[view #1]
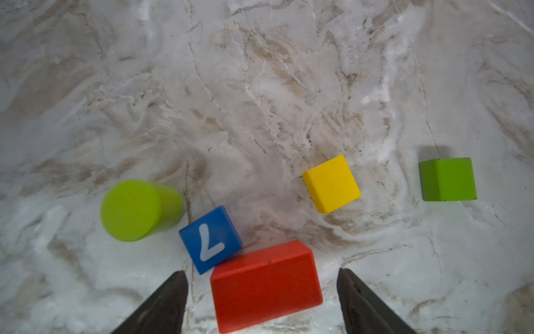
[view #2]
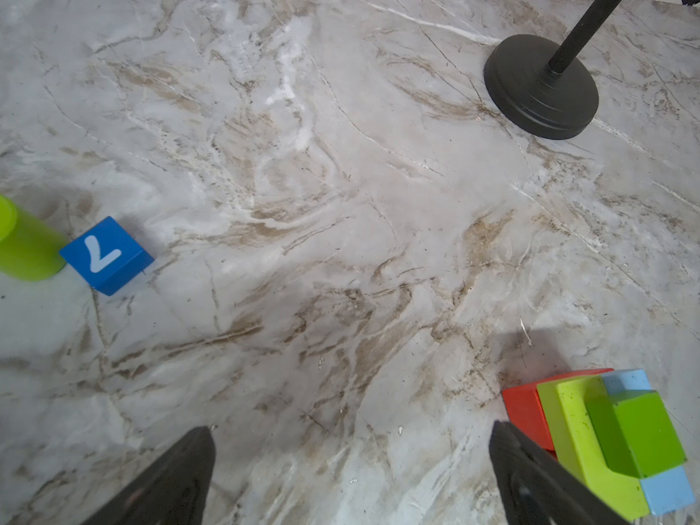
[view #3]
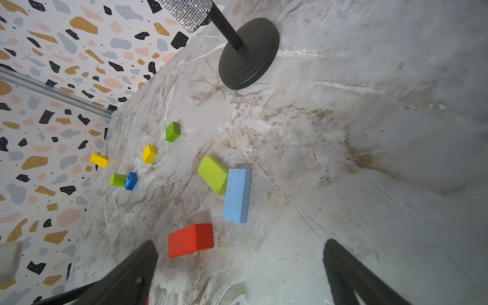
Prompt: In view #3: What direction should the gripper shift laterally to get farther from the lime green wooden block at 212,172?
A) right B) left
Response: A

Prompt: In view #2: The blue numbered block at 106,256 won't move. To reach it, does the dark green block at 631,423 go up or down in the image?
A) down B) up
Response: B

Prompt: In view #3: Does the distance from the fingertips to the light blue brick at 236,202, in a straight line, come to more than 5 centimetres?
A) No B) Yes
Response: B

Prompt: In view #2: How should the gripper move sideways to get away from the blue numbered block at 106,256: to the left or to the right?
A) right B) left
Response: A

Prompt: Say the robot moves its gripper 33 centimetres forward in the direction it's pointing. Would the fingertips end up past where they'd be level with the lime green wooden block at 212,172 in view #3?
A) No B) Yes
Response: B

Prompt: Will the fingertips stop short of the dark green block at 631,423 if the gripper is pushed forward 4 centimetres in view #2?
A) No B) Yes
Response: A

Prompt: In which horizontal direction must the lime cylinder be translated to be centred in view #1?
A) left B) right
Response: B

